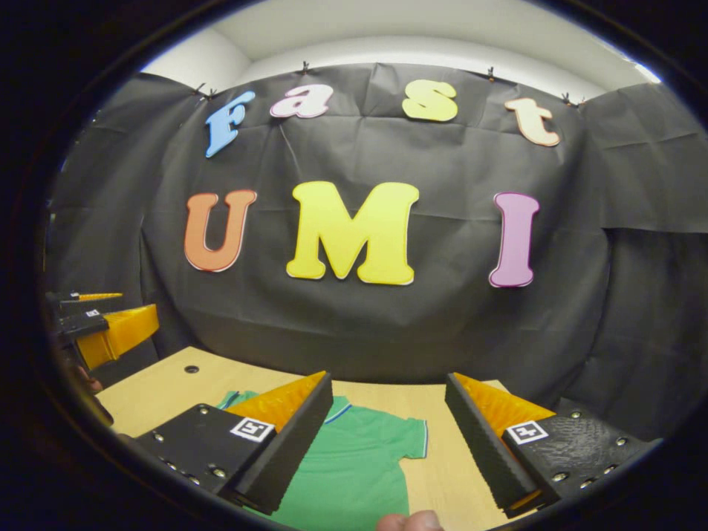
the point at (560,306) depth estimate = 52.7 cm
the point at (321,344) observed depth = 64.7 cm
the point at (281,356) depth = 66.6 cm
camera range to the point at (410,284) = 61.2 cm
